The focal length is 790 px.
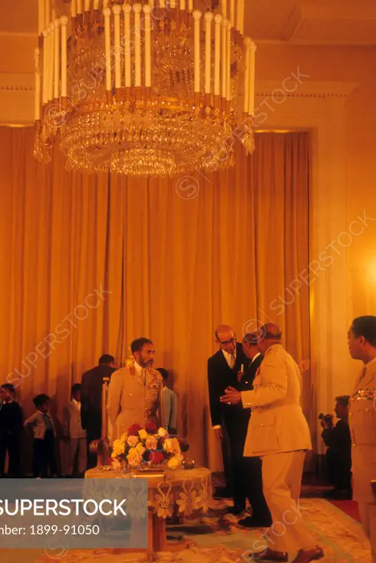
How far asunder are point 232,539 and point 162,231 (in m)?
4.14

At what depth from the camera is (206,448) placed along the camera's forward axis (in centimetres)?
917

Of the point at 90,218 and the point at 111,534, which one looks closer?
the point at 111,534

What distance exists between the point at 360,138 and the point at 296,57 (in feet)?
4.12

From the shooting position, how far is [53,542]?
6.26m

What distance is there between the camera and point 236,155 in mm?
9666

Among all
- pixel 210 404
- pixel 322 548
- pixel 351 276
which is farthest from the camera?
pixel 351 276

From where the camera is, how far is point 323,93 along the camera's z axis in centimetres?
940

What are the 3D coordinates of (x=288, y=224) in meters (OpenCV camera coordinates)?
(1.21, -0.69, 9.46)

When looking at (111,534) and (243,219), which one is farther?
(243,219)

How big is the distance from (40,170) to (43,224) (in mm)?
659

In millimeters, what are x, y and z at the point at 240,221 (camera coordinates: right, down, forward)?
(627, -725, 9437)

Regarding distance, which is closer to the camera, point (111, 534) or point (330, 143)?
point (111, 534)

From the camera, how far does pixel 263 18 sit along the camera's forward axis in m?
8.86

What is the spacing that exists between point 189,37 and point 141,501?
3263 mm

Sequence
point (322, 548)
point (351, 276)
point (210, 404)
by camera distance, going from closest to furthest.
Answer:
point (322, 548), point (210, 404), point (351, 276)

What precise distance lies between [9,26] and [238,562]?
6528 millimetres

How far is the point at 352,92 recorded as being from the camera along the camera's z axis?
31.2 feet

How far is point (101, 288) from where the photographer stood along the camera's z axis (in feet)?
30.5

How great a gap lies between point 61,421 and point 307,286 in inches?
130

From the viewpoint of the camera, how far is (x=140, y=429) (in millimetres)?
6028

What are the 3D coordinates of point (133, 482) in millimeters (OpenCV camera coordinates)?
(-390, 1439, 5635)

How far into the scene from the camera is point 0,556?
232 inches
